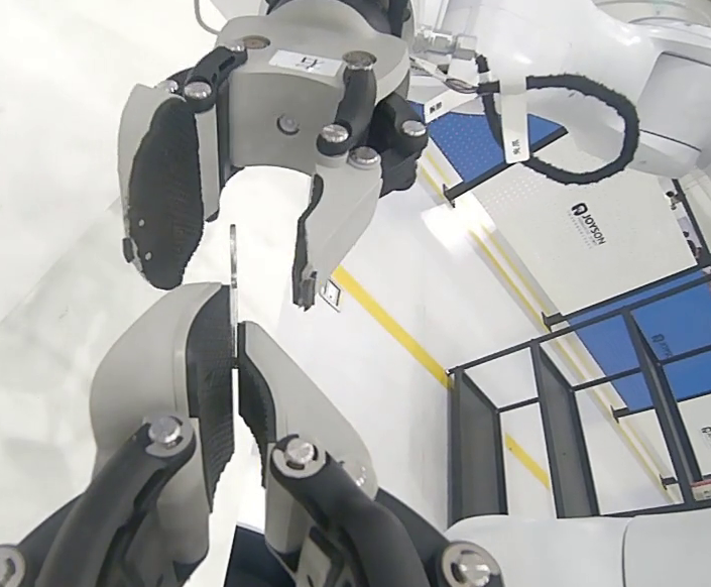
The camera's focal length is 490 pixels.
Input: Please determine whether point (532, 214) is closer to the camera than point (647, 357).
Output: No.
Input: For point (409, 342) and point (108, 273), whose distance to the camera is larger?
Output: Point (409, 342).
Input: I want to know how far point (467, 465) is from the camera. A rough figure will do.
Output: 2.2 metres.
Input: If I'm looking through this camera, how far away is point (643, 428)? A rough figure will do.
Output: 5.7 metres.
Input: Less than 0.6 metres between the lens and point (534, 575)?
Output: Yes.
